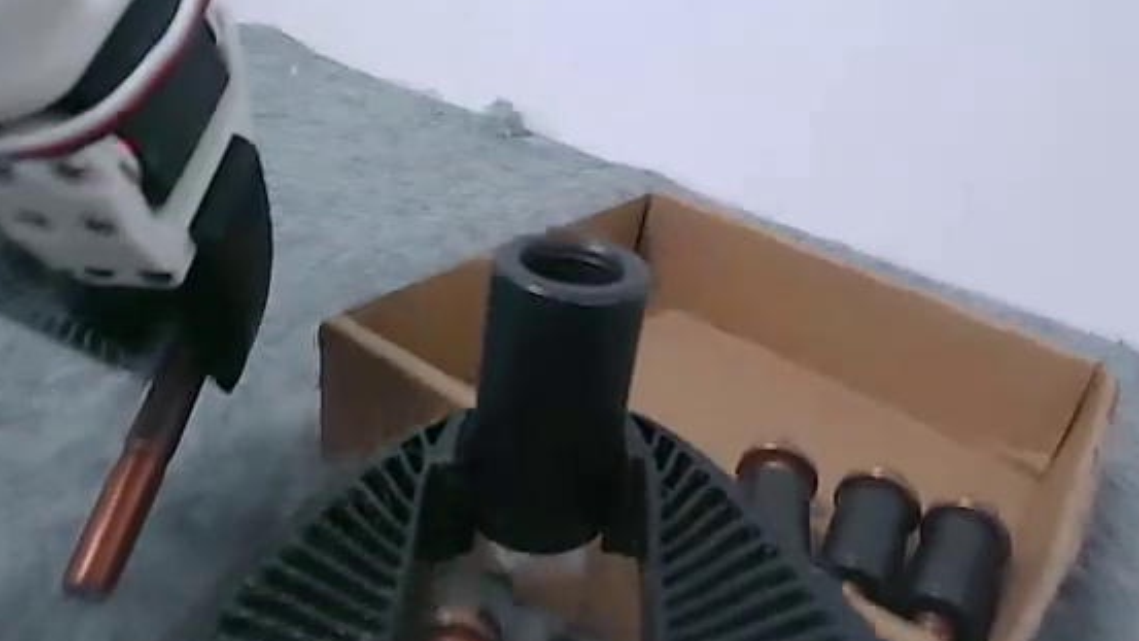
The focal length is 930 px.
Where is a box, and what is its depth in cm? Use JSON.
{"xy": [773, 341], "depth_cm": 31.1}
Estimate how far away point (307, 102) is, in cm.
52.0
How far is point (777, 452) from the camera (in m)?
0.23
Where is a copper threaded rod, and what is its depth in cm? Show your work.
Pixel: (118, 516)
Opposite edges: (82, 596), (189, 352)
Apparent size = √((189 − 82)² + (596 − 352)²) = 266 px
True size ≈ 4.8 cm
Distance = focal length × true size ÷ apparent size = 930 × 4.8 ÷ 266 = 16.8 cm
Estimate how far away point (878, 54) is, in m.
0.41
